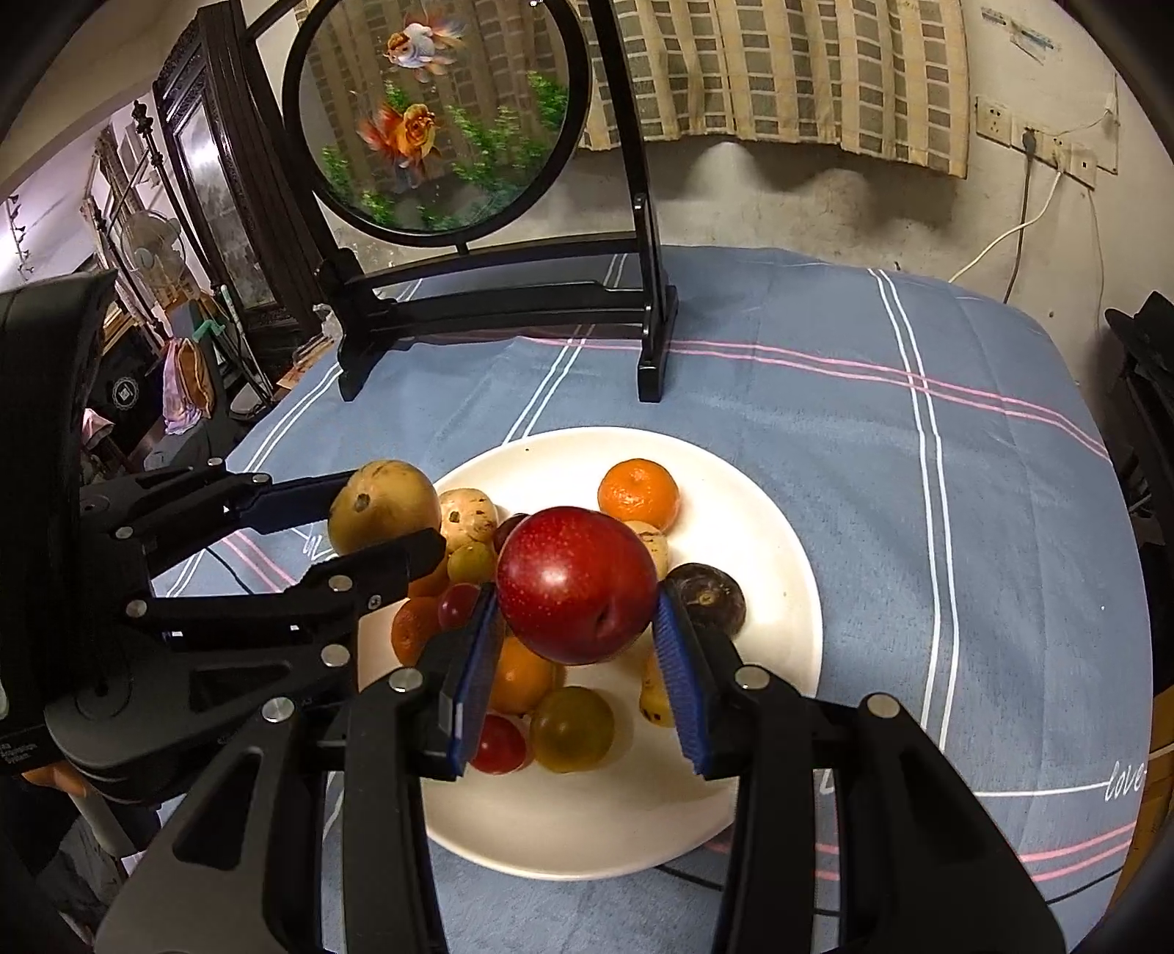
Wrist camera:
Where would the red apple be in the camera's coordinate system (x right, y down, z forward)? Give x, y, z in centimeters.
(-0.1, 2.4, 10.0)

